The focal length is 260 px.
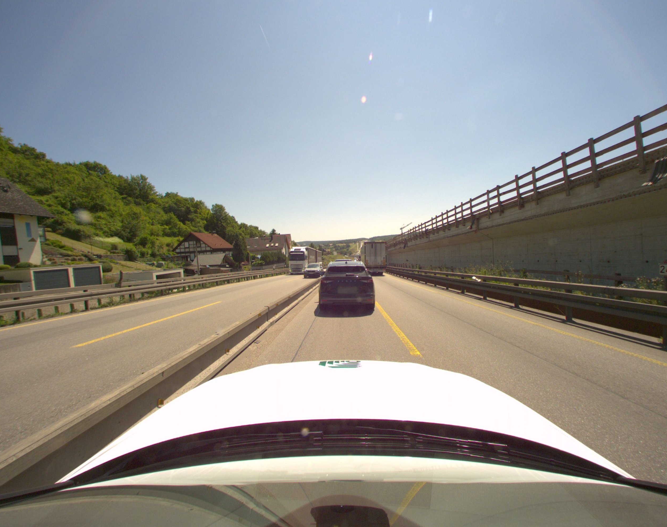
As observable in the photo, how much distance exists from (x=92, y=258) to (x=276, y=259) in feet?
113

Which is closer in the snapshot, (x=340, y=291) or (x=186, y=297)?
(x=340, y=291)

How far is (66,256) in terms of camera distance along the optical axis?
107 feet

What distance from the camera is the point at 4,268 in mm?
25309

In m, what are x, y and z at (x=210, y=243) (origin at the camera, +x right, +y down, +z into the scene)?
(-28.82, -4.68, 60.65)

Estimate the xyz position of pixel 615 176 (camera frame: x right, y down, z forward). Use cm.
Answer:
(919, -279, 824)

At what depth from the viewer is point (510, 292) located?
8372 mm

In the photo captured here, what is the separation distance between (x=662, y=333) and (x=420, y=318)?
4259 millimetres

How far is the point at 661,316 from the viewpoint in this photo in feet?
14.3

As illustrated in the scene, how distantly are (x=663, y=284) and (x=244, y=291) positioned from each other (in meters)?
16.2

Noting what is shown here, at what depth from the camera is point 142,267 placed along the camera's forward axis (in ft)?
140

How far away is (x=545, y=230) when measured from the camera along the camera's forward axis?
12.5m

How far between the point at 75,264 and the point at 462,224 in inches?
1672

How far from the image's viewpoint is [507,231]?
48.5 ft

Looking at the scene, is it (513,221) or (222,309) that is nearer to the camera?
(222,309)

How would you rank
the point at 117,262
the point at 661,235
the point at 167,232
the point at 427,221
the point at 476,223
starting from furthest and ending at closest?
the point at 167,232
the point at 117,262
the point at 427,221
the point at 476,223
the point at 661,235

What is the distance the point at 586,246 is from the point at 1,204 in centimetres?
4802

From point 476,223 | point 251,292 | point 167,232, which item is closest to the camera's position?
point 251,292

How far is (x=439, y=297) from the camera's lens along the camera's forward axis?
10.9 m

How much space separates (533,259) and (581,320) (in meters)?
8.49

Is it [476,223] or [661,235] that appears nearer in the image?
[661,235]

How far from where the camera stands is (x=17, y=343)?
5.52 m

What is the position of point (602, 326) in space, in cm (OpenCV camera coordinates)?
(607, 140, 571)
